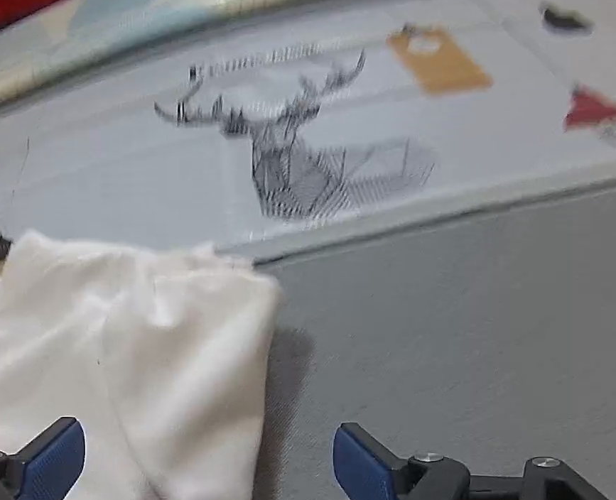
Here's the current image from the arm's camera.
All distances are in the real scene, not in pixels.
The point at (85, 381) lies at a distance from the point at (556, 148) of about 31.7 centimeters.
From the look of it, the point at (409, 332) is 25.6 centimeters from the camera.
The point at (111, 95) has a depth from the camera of 47.2 centimeters.
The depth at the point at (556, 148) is 33.0 centimeters.
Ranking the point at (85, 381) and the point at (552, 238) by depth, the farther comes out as the point at (552, 238).
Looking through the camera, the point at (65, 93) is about 50.2 centimeters away.
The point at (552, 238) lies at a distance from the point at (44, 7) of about 76.6 centimeters.
